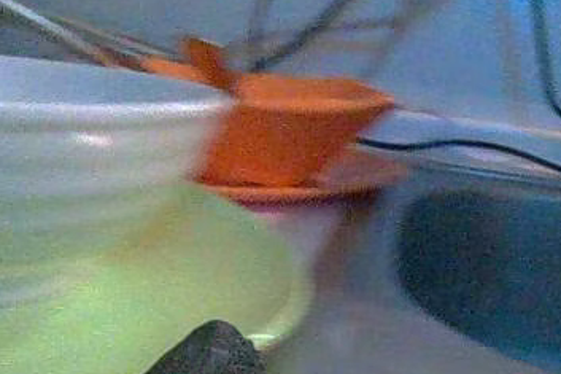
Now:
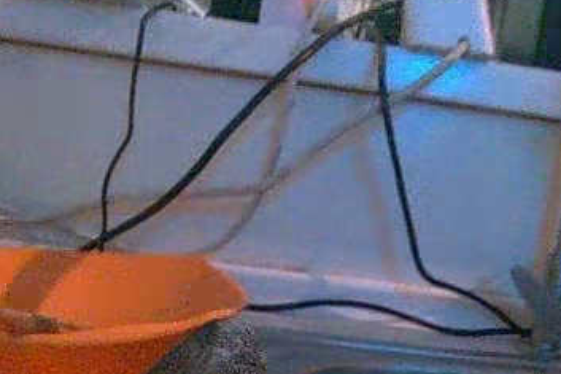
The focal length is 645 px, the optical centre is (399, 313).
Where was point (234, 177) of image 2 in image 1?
[378, 7]
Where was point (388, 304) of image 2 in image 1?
[515, 146]
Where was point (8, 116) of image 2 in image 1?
out of view
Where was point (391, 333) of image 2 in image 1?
[517, 167]
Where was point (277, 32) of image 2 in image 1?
out of view
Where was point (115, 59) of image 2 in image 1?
out of view
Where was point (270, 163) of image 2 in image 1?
out of view
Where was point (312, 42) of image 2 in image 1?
out of view
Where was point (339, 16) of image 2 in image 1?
out of view
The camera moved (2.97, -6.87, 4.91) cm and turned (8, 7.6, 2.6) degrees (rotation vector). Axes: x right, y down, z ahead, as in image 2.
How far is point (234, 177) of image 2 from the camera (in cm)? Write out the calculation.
Match in image 1: (378, 7)
Lens distortion: small
Without the rotation = (378, 7) rotated by (-8, -7.6, -2.6) degrees = (283, 111)
Disparity in y = 111 - 177 = -66 px
Pixels from centre = 111 - 313 = -202 px
Depth = (focal length * move down - pixels from centre * move ahead) / disparity = (645 * (-6.87) - (-202) * 4.91) / (-66) = (-4431.15 - (-991.82)) / (-66) = -3439.33 / (-66) = 52.1 cm
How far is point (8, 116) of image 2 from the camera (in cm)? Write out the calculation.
Match in image 1: out of view, so can't triangulate
Depth: about 49.8 cm
